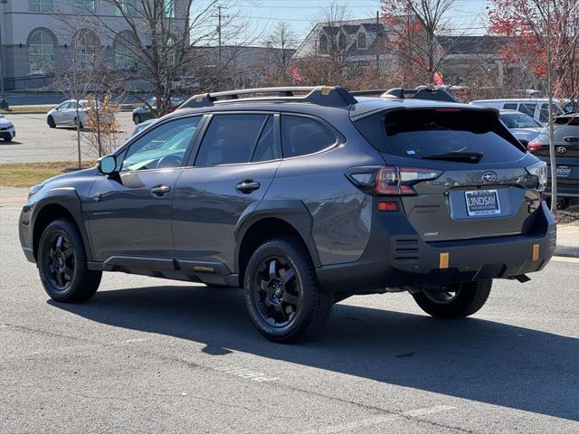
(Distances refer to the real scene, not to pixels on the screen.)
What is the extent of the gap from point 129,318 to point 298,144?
230cm

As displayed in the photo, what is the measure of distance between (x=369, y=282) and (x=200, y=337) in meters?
1.63

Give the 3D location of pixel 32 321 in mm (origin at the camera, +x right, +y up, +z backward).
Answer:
(-2157, -876, -8320)

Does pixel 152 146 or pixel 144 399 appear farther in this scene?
pixel 152 146

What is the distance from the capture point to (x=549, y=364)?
22.1 ft

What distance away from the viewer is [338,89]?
7324 mm

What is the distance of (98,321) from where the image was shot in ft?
27.4

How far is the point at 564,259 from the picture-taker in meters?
12.2

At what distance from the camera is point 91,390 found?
6168 millimetres

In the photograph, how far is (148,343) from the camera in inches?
296

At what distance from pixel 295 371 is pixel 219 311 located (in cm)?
231

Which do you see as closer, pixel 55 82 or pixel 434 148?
pixel 434 148

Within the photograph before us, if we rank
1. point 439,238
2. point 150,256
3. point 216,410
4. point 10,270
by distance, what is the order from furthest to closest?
point 10,270 → point 150,256 → point 439,238 → point 216,410

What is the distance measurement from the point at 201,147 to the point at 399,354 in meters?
2.35

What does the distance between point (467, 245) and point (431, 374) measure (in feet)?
3.11

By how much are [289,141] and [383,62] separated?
36.5 metres

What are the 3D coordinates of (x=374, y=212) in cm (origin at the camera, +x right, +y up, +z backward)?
(57, 3, -664)

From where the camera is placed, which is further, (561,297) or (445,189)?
(561,297)

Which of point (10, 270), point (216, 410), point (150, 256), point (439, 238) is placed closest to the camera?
point (216, 410)

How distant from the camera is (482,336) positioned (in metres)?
7.65

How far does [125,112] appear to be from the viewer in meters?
62.0

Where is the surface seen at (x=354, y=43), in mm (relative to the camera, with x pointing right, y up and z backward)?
(3527, 9446, -54125)

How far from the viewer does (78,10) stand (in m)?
42.6
